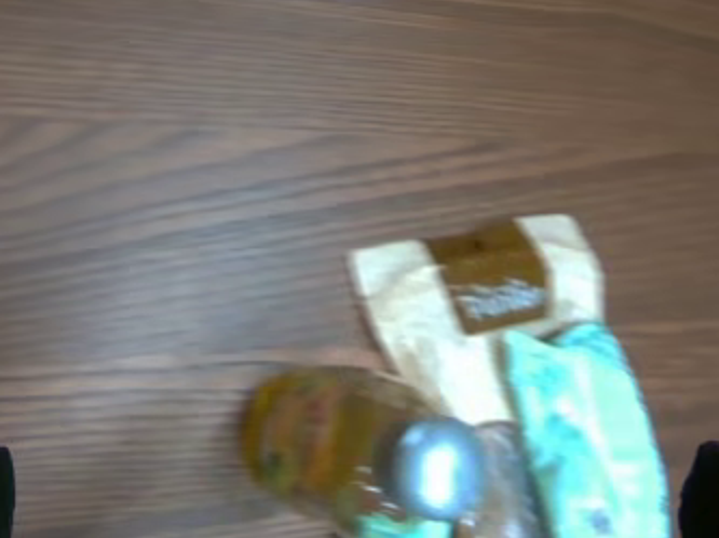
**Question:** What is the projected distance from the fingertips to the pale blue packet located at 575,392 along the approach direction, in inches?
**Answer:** 8.7 inches

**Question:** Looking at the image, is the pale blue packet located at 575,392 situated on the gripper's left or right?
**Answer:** Right

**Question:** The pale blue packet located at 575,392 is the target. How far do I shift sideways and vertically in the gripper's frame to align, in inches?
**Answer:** 4.9 inches to the right and 6.7 inches down

